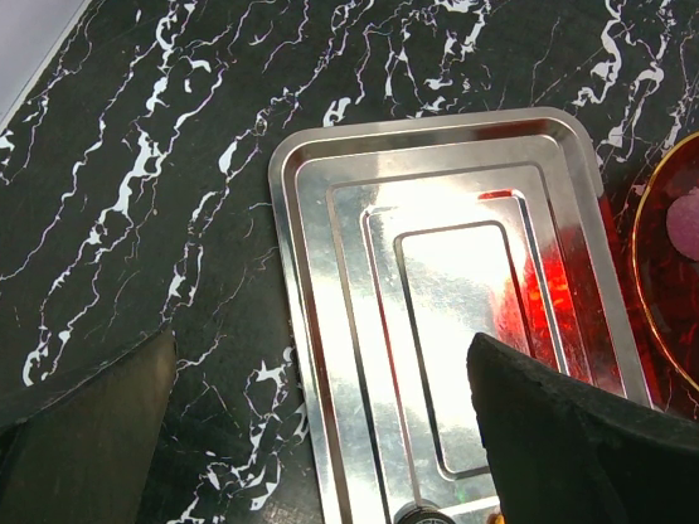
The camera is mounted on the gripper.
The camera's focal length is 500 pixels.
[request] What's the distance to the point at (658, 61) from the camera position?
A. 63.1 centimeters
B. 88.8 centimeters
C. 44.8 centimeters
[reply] C
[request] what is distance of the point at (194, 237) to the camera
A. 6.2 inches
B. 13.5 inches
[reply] B
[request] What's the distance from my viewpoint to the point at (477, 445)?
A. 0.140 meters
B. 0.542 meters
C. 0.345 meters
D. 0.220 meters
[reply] C
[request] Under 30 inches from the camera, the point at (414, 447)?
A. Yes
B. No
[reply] A
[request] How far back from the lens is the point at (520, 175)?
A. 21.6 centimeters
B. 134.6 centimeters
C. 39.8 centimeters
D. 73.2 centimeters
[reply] C
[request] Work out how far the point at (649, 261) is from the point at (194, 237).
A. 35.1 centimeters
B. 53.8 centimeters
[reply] A
